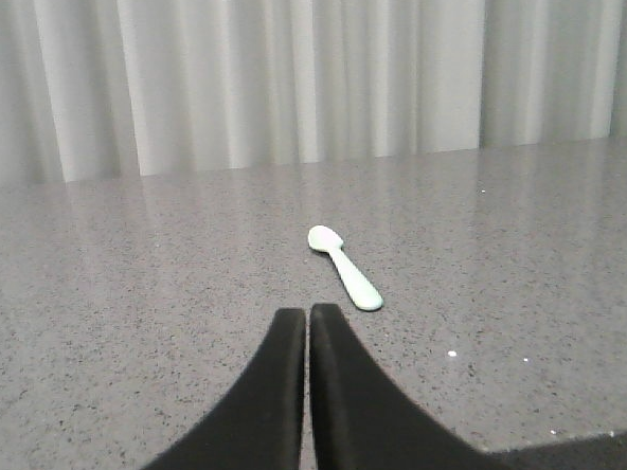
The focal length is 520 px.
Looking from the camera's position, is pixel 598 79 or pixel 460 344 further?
pixel 598 79

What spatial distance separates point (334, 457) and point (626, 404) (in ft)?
0.924

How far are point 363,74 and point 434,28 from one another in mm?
135

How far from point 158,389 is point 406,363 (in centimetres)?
15.2

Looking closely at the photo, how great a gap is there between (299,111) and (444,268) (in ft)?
1.539

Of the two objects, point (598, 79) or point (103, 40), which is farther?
point (598, 79)

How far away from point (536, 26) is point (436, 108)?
0.197 m

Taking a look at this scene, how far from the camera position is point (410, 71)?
0.860m

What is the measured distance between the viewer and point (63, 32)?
2.474 ft

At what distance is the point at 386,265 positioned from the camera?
1.536ft

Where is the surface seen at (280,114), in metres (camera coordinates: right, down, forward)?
(-0.055, -0.200, 0.859)

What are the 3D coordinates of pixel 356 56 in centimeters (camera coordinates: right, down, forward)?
(7.0, -29.1, 84.4)

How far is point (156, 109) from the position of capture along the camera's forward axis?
808 mm

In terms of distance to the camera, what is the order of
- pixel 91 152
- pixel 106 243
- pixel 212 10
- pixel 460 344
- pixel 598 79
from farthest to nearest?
pixel 598 79
pixel 91 152
pixel 212 10
pixel 106 243
pixel 460 344

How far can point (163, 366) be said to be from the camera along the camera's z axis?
1.119 ft

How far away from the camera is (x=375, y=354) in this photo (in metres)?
0.344

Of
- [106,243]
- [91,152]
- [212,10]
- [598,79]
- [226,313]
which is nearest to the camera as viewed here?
[226,313]

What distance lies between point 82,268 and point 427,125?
2.030 ft

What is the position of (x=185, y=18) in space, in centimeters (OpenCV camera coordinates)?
(-19.6, -33.4, 79.2)

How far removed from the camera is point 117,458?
0.270m

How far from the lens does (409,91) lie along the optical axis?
87.1 centimetres

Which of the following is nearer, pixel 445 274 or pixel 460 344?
pixel 460 344

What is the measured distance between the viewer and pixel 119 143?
33.41 inches
